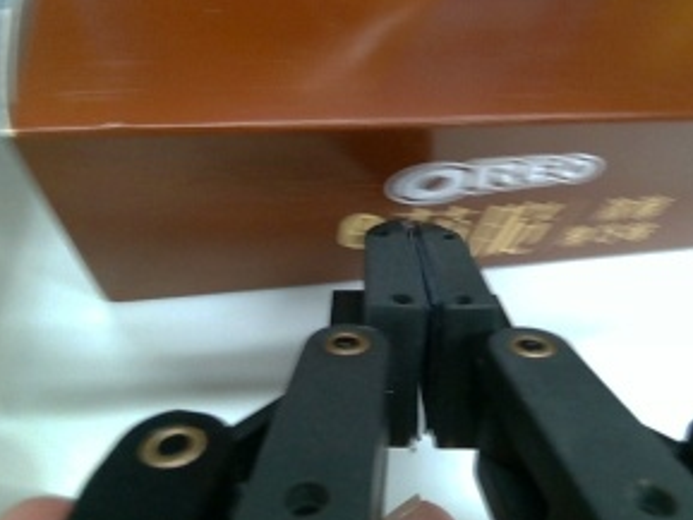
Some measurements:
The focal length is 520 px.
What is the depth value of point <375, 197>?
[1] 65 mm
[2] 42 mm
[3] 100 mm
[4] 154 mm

[3] 100 mm

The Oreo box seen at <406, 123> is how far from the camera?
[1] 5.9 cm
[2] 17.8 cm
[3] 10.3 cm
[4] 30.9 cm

[3] 10.3 cm

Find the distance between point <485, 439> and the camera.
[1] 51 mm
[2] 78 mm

[2] 78 mm

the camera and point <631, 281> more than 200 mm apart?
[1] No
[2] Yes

[1] No

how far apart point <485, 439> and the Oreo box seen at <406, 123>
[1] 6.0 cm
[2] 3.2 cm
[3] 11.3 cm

[1] 6.0 cm

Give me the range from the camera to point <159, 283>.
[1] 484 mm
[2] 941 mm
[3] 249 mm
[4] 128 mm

[4] 128 mm

